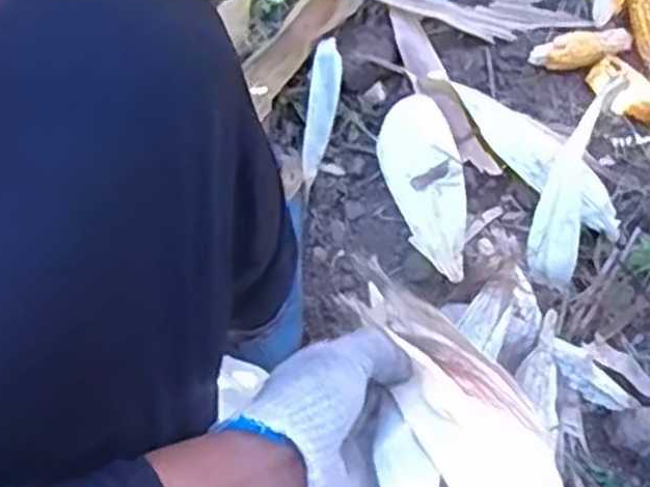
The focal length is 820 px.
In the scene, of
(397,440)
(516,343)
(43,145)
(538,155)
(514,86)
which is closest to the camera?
(43,145)

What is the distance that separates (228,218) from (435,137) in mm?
438

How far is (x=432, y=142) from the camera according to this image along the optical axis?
0.81 meters

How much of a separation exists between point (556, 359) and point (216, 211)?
1.267 feet

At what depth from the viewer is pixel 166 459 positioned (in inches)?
15.43

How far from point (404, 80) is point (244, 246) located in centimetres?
48.3

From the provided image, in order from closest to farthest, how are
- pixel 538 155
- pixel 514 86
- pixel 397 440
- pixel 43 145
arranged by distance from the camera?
pixel 43 145 → pixel 397 440 → pixel 538 155 → pixel 514 86

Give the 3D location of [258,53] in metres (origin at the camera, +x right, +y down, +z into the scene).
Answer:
(-0.064, -0.193, 0.882)

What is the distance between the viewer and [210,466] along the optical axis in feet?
1.28

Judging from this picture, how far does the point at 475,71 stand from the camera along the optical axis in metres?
0.86

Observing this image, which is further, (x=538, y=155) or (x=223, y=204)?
(x=538, y=155)

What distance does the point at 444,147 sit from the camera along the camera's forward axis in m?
0.80

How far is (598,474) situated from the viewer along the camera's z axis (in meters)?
0.68

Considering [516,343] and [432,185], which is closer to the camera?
[516,343]

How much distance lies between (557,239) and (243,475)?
1.440 feet

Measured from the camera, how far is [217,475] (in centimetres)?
38.9

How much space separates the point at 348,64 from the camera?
87.5cm

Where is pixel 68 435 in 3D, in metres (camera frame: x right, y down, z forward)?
(-0.117, 0.089, 0.395)

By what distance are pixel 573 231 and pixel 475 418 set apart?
346 millimetres

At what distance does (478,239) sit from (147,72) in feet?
1.54

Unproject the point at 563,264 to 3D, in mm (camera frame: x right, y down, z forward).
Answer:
(220, 19, 740)

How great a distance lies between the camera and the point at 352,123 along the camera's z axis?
878 millimetres

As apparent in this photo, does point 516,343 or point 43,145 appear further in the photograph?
point 516,343
